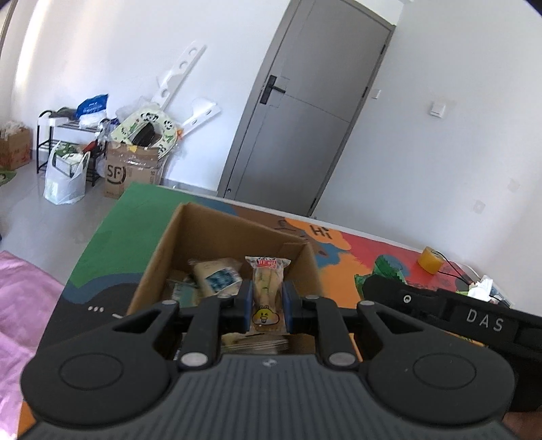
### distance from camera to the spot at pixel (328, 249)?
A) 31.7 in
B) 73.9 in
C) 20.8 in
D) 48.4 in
C)

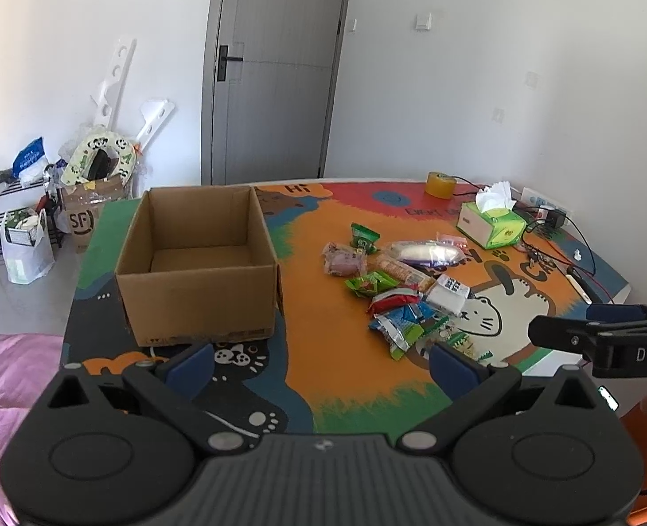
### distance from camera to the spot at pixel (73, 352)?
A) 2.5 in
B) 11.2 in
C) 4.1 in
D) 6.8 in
B)

